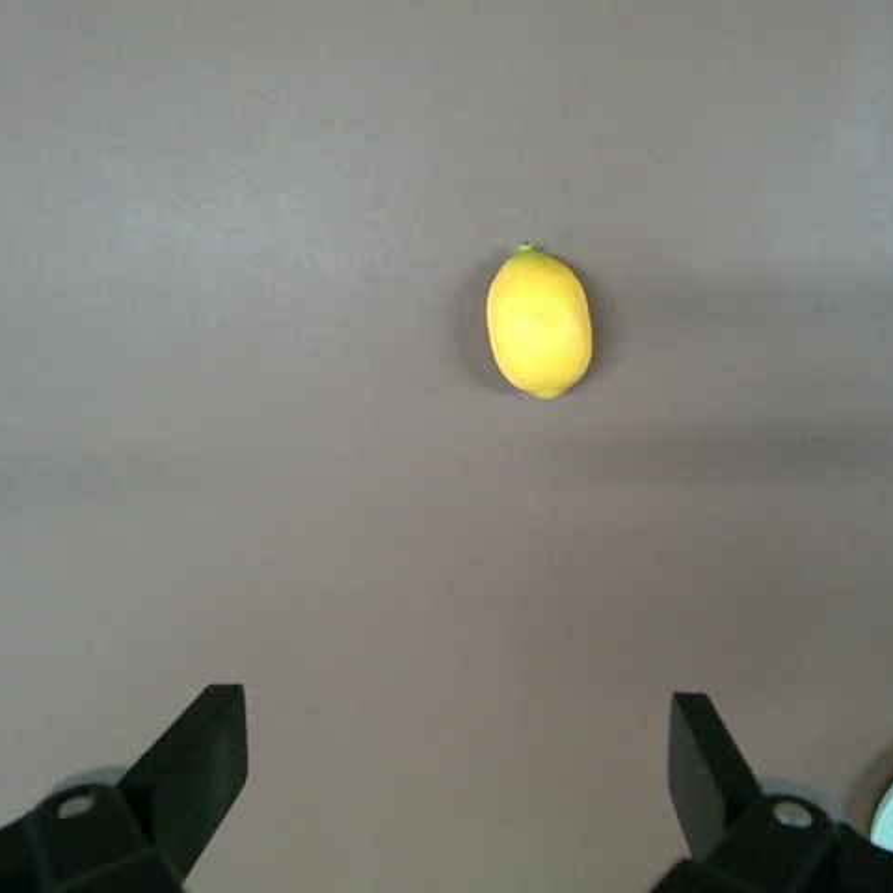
What translation, sideways and vertical only, points the jaws at the lemon? (Unit: inches) Format: JSON Positive means right and up.
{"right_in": 1.2, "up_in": 4.8}
Would moving the gripper 20 inches in its pointing direction leave it still before the lemon? Format: JSON
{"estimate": false}
